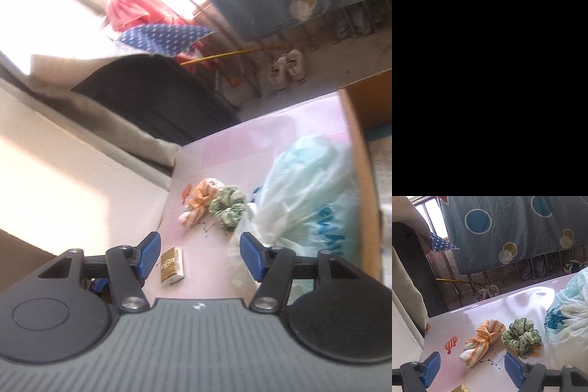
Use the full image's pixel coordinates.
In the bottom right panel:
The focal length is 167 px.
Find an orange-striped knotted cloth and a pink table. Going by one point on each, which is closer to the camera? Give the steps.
Orange-striped knotted cloth: pixel (482, 340), depth ~ 36.6 cm
Pink table: pixel (448, 329), depth ~ 51.0 cm
Compare the depths: 36.6 < 51.0
Closer: orange-striped knotted cloth
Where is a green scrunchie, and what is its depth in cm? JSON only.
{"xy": [521, 337], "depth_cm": 33.3}
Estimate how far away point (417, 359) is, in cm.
43.2
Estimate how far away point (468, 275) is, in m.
1.566
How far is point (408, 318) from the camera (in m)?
0.459
